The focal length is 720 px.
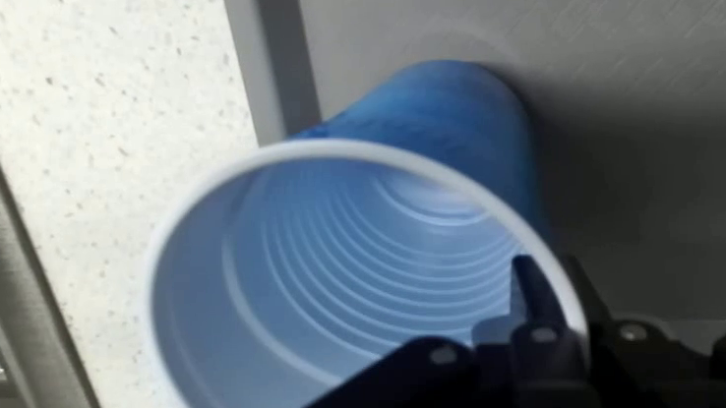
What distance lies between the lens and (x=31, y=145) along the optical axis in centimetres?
30.6

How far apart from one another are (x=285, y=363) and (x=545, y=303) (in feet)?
0.23

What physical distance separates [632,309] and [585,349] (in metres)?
0.15

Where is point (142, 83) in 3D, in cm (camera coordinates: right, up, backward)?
(-8.3, 4.5, -28.1)

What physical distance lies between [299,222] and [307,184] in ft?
0.04

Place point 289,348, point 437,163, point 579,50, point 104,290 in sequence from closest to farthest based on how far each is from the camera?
point 437,163 < point 289,348 < point 579,50 < point 104,290

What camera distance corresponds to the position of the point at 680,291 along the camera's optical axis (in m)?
0.26

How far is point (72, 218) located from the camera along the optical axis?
0.32 meters

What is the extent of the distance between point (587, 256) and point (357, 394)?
17.3 centimetres

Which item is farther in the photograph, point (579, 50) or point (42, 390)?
point (42, 390)

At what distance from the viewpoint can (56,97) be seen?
293 millimetres

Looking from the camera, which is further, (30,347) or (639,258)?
(30,347)

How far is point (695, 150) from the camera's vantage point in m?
0.23

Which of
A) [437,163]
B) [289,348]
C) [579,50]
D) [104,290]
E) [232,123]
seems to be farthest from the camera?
[104,290]

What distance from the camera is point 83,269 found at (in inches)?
12.92

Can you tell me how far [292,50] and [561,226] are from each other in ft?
0.37

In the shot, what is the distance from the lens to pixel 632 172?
244 millimetres

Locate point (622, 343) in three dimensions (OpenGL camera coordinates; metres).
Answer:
(0.045, -0.024, -0.121)

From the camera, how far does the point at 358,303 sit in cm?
19.9

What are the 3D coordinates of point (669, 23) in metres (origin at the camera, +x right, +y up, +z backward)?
(0.096, 0.057, -0.222)

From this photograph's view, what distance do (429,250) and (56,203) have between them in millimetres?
177

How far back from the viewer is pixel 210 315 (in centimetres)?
16.7
